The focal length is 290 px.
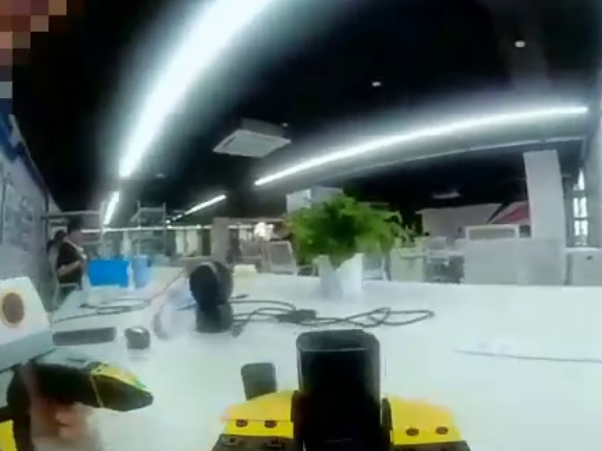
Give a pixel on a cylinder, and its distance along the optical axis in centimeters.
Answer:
[339,426], 8.4 centimeters

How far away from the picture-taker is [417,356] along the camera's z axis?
1.160ft

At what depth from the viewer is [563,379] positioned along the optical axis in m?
0.185

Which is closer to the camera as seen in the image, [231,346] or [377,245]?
[231,346]

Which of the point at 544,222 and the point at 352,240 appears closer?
the point at 352,240

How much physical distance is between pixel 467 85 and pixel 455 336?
125.64 inches

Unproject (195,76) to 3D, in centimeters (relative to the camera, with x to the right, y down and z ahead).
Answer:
(-113.0, -152.2, 259.4)

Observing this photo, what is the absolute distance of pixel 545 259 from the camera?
2.873 ft

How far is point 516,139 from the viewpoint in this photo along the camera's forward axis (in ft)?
11.094

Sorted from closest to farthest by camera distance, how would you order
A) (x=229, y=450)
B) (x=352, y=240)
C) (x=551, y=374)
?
(x=229, y=450)
(x=551, y=374)
(x=352, y=240)

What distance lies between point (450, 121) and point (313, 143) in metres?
2.015

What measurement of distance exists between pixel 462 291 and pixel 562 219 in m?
4.394

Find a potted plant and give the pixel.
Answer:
[342,238]

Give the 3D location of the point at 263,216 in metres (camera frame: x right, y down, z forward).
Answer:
(-0.697, -0.172, 5.427)

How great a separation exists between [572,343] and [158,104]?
369.5cm

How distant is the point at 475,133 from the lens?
3653 mm

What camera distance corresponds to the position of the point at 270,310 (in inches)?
27.75

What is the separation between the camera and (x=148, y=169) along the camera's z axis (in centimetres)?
467.0

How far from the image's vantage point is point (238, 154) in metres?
4.350
